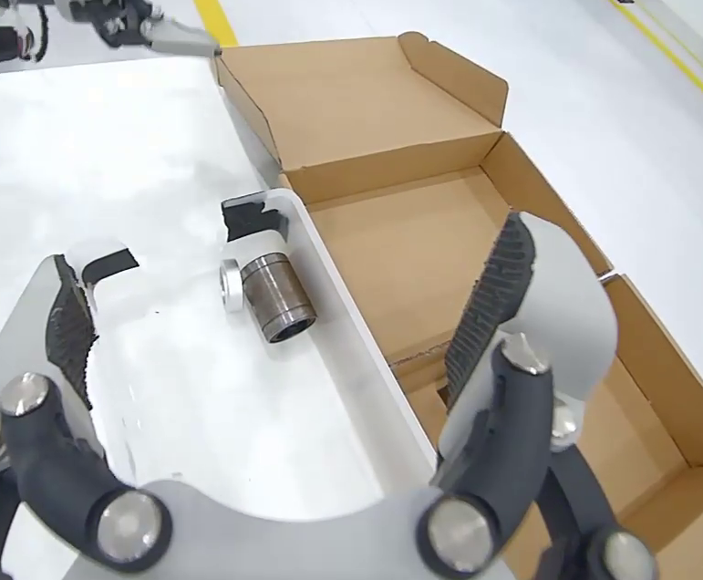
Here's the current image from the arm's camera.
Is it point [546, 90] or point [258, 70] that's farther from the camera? Point [546, 90].
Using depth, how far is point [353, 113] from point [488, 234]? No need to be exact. ~0.23 m.
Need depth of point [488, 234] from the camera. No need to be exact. ~0.56 m.
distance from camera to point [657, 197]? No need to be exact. ~1.76 m.
